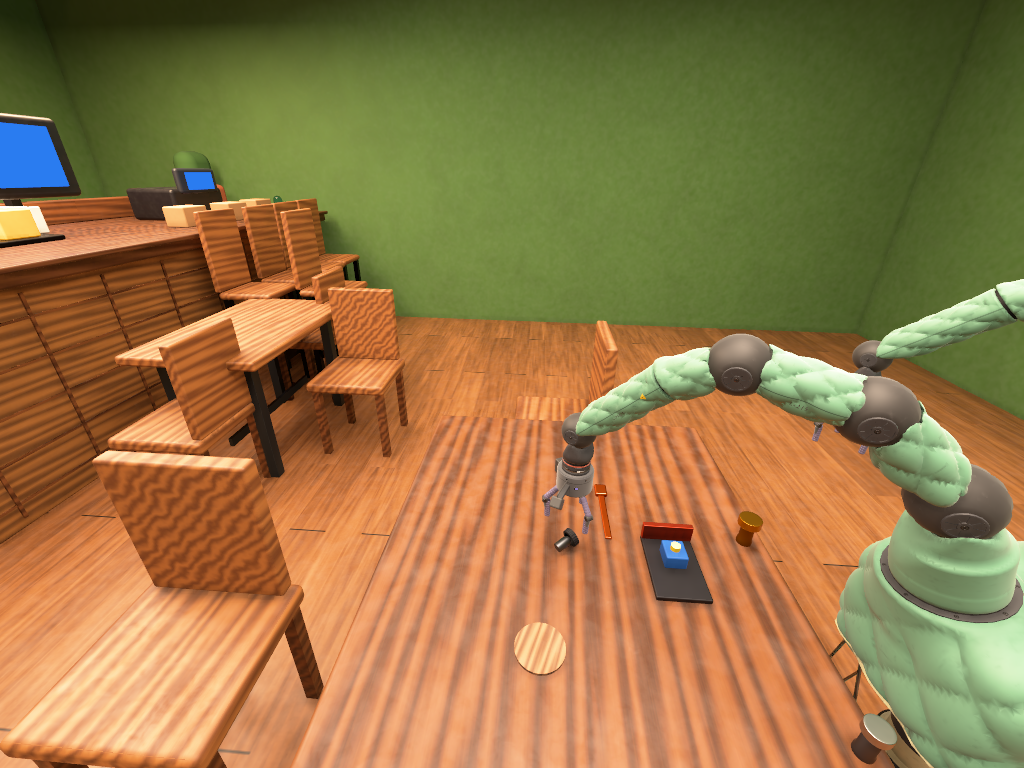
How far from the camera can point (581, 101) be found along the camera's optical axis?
4114 mm

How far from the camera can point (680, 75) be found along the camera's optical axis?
156.40 inches

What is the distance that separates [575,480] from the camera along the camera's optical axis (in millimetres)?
938

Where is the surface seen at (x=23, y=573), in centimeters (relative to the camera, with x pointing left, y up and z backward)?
(210.3, -81.6, -185.2)

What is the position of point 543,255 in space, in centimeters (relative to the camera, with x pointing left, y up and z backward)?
(-34.9, 142.3, -476.5)

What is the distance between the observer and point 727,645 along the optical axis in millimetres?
843

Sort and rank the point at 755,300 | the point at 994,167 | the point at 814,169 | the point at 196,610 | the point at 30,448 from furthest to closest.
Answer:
1. the point at 755,300
2. the point at 814,169
3. the point at 994,167
4. the point at 30,448
5. the point at 196,610

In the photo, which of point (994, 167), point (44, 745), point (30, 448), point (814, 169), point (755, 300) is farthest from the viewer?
point (755, 300)

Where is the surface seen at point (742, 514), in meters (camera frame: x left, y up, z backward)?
(-0.570, -0.322, -1.063)

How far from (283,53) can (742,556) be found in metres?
5.451

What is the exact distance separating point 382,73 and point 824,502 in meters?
4.997

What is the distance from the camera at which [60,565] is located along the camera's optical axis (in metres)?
1.892

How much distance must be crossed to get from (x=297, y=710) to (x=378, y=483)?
114.0 cm

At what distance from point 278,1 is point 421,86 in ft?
4.688

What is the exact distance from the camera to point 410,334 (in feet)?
15.191

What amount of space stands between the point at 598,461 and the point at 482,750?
0.834 meters

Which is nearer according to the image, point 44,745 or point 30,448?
point 44,745

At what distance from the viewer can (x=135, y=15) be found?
4.059 m

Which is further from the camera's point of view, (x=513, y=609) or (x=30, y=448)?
(x=30, y=448)

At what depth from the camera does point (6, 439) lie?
199.0 centimetres

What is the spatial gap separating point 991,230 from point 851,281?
1.206 metres

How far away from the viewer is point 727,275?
4.723 meters

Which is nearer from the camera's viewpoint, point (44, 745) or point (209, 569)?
point (44, 745)
